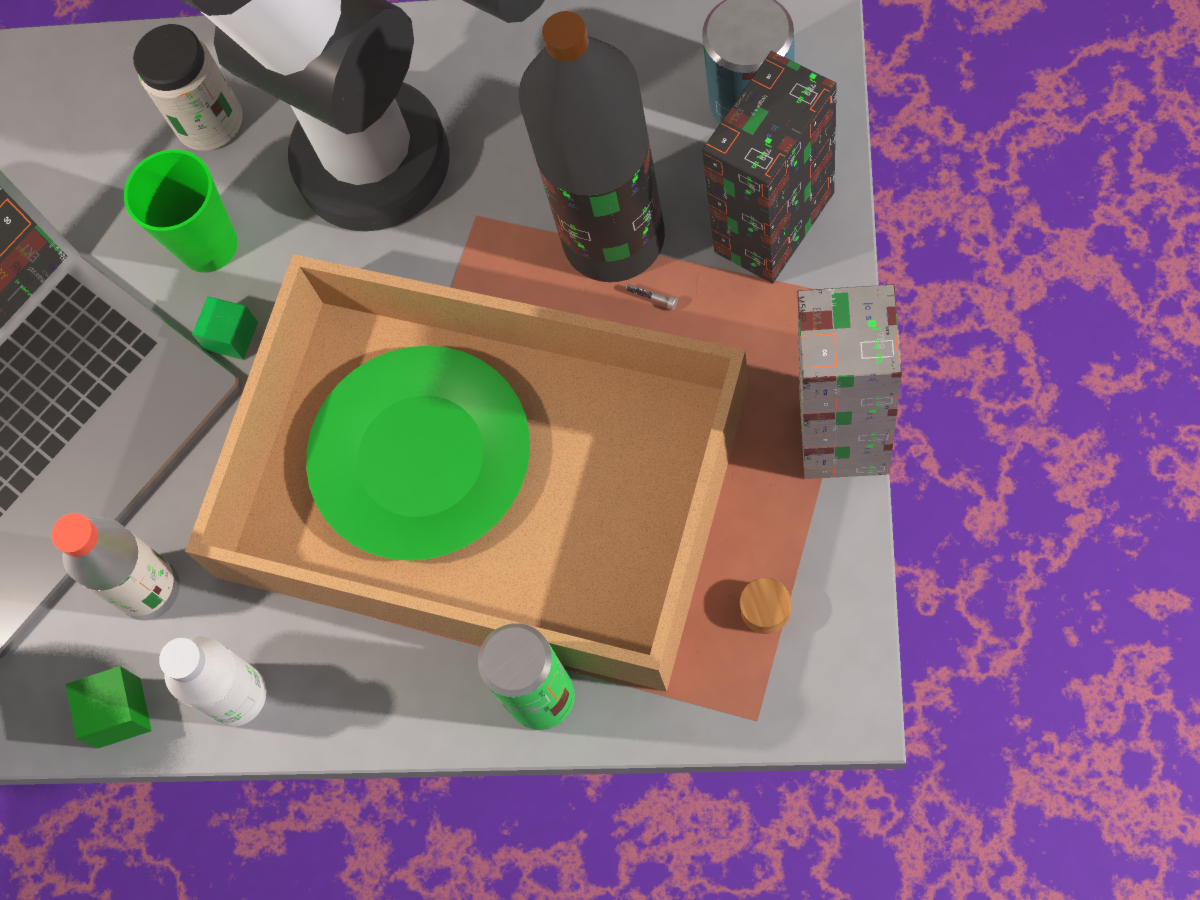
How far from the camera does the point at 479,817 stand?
2255 millimetres

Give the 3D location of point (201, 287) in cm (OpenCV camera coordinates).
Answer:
(-34.5, -14.1, 151.3)

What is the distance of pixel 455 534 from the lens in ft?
4.57

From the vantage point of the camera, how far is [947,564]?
229.6cm

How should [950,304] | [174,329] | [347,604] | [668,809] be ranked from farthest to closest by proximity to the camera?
[950,304] > [668,809] > [174,329] > [347,604]

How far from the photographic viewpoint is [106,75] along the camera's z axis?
5.245ft

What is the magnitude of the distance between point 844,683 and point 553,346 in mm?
361

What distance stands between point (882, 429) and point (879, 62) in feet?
4.60

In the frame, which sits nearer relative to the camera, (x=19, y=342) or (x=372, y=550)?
(x=372, y=550)

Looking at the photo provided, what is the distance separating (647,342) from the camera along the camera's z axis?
1.37m

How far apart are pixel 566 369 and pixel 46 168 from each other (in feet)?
1.71

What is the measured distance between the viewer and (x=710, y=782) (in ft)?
7.34

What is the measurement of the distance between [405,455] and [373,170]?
9.65 inches

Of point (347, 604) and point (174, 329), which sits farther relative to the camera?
point (174, 329)

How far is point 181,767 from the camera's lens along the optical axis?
1.37 metres

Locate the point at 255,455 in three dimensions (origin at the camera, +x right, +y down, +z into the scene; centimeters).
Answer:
(-28.0, 0.4, 142.0)

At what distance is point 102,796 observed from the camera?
2.32 metres
